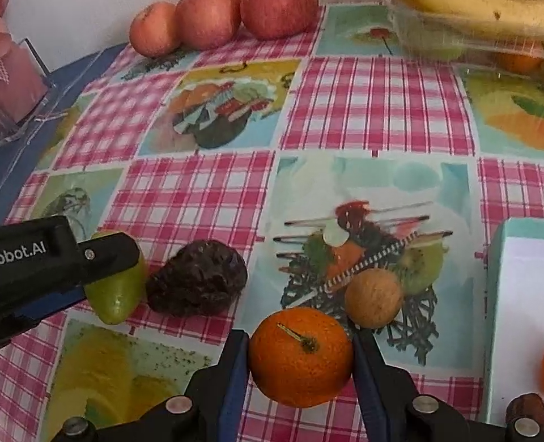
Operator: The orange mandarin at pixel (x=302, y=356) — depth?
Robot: 4.0 in
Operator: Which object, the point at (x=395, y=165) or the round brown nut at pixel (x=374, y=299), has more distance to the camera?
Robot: the point at (x=395, y=165)
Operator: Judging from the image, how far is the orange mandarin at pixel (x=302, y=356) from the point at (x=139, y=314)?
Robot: 4.9 in
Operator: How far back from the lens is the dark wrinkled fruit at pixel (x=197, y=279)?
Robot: 6.2 in
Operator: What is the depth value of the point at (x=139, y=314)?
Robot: 7.4 in
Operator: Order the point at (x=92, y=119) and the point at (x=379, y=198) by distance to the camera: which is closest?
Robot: the point at (x=379, y=198)
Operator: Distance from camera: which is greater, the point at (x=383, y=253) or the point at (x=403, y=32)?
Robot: the point at (x=403, y=32)
